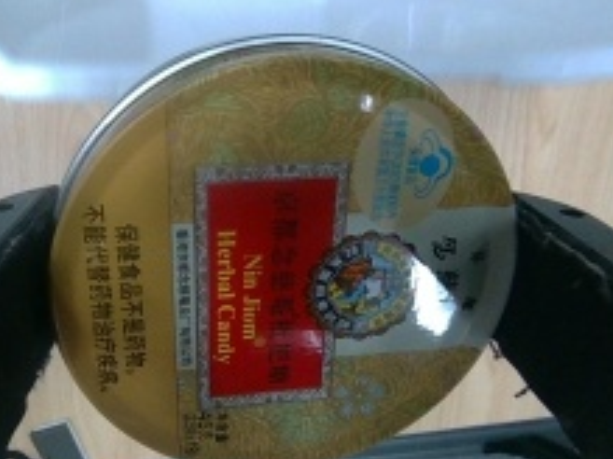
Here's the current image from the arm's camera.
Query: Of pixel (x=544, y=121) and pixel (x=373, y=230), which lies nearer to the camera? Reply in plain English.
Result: Closer: pixel (x=373, y=230)
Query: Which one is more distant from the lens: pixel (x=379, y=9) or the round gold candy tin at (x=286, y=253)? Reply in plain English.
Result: I'd go with pixel (x=379, y=9).
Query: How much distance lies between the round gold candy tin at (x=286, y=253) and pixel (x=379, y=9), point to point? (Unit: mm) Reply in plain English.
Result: Just about 202 mm.
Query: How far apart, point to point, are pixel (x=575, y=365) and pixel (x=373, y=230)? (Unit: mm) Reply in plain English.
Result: The distance is about 32 mm.
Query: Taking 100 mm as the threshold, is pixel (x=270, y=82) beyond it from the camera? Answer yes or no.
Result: No
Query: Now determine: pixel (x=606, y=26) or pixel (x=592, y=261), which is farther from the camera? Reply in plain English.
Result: Pixel (x=606, y=26), by depth.
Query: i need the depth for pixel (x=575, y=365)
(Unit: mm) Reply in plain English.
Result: About 88 mm.
